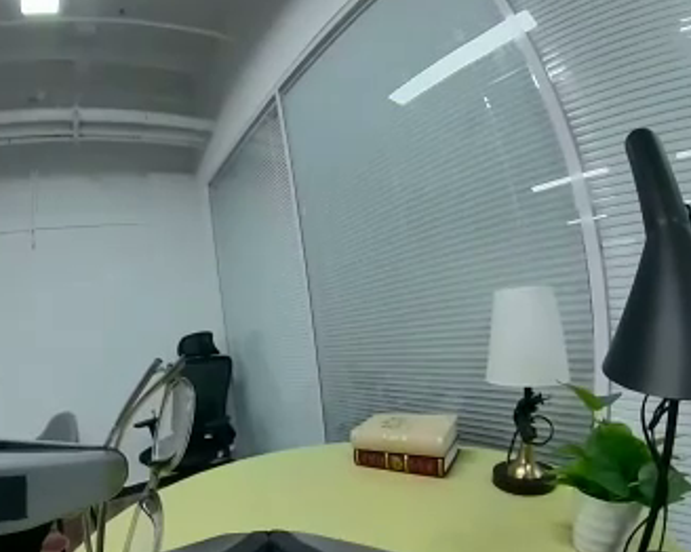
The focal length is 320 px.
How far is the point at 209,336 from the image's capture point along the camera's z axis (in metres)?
2.079

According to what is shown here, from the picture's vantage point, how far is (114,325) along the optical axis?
1904 mm

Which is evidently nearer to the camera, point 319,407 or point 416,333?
point 416,333

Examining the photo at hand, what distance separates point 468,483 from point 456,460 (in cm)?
12.1

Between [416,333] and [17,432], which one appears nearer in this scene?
[416,333]

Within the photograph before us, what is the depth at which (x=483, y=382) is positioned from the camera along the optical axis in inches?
34.86

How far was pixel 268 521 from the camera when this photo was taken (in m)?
0.441

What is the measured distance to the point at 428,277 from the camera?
3.463 feet

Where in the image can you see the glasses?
(161, 451)

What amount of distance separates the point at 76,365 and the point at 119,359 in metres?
0.315

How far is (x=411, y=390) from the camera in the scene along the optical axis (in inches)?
41.88

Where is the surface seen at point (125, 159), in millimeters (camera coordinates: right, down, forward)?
(-1741, -1086, 2301)

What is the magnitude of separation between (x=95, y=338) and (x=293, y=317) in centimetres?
151.8

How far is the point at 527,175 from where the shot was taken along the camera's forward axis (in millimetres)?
840

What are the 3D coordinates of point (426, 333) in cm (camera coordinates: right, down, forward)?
(26.8, 18.0, 104.4)

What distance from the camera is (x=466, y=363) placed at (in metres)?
0.933

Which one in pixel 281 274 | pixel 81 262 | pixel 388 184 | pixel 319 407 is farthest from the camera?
pixel 81 262

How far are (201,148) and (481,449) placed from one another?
283.0 centimetres
